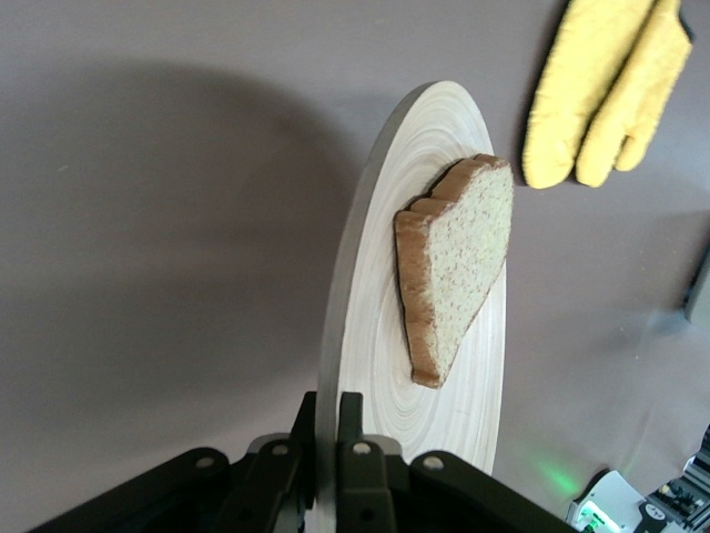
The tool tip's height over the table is 219 millimetres.
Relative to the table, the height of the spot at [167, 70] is 0 millimetres.
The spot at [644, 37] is 30 millimetres above the table.
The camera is 331 millimetres above the table.
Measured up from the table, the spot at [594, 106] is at 17 millimetres.
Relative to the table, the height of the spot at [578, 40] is 18 millimetres.
